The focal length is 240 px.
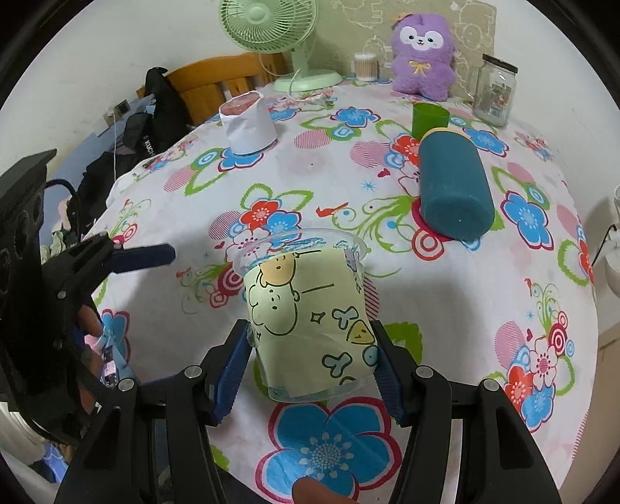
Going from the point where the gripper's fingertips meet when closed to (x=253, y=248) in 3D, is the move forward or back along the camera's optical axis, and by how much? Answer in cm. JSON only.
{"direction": "forward", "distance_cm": 7.2}

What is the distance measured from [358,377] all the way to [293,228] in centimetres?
14.7

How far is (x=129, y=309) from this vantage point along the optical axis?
186 millimetres

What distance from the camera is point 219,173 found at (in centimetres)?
27.9

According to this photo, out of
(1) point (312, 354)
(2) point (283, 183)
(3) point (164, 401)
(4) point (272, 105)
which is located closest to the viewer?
(3) point (164, 401)

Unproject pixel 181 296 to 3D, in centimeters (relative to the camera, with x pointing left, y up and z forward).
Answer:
(11.1, -2.8, 18.6)

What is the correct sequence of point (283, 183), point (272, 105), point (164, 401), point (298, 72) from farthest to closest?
point (298, 72) > point (272, 105) > point (283, 183) > point (164, 401)

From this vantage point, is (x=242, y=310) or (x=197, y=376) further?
(x=242, y=310)

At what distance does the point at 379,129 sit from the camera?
0.946 ft

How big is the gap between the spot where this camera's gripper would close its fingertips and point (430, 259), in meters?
0.111

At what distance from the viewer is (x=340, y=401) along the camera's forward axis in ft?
0.419

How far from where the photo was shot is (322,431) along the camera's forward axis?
0.119 meters

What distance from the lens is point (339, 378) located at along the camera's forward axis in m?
0.084

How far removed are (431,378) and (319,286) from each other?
57mm

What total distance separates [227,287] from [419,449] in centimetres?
17.3

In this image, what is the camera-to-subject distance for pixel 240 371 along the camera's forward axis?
92 millimetres

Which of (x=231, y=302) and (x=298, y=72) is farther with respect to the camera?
(x=298, y=72)

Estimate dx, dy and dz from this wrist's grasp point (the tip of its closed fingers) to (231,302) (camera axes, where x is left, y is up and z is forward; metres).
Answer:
(0.060, 0.007, 0.047)

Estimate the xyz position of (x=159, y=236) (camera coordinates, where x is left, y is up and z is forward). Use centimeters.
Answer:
(17.2, 3.3, 23.5)

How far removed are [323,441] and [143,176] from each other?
466mm

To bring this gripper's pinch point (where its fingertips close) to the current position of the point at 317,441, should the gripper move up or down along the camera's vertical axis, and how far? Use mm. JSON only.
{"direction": "down", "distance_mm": 70}

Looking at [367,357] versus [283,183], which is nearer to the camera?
[367,357]

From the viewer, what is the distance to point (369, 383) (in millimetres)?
132

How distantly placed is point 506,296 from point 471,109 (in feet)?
1.454

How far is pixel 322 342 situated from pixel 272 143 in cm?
29.5

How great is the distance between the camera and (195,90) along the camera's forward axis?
2.261 feet

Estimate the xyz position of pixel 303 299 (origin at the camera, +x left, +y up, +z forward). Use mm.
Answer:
(2, -14, 95)
